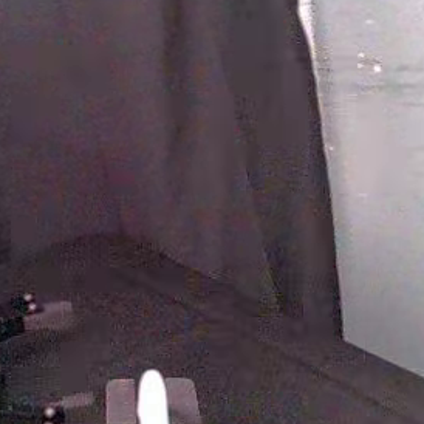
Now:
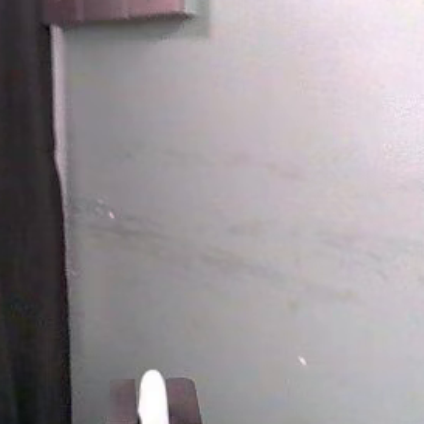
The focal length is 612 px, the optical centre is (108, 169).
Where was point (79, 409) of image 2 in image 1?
[350, 303]
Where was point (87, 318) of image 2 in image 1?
[352, 198]
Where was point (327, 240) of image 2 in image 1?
out of view
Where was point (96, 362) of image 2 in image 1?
[368, 249]
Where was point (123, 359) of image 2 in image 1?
[403, 243]
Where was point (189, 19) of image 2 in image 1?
out of view
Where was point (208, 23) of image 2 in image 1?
out of view
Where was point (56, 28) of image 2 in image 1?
out of view
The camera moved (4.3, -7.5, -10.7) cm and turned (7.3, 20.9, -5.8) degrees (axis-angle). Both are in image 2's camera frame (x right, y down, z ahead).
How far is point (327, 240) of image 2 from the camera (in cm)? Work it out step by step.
Match in image 1: out of view, so can't triangulate
Depth by eye ≈ 74.2 cm
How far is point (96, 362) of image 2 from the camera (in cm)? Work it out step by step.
Match in image 1: (368, 249)
Lens distortion: small
Without the rotation = (368, 249) rotated by (-7.3, -20.9, 5.8) degrees = (122, 335)
Shift in y = 335 - 362 = -27 px
Pixels from centre = 335 - 169 = 166 px
Depth = (focal length × move down - pixels from centre × move ahead) / shift = (612 × (-7.5) - 166 × (-10.7)) / (-27) = (-4590 - (-1776.2)) / (-27) = -2813.8 / (-27) = 104.2 cm
